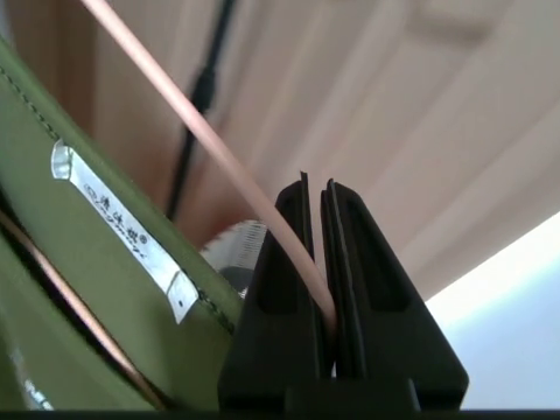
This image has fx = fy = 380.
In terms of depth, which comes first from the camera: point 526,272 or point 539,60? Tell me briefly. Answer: Point 539,60 is closer to the camera.
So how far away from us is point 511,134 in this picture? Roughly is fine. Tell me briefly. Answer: Maybe 32 inches.
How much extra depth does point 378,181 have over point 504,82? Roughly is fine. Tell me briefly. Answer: It's 8 inches deeper.
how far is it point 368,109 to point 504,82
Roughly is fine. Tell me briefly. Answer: 10 inches
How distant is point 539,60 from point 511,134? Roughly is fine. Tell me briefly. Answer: 7 inches or so.
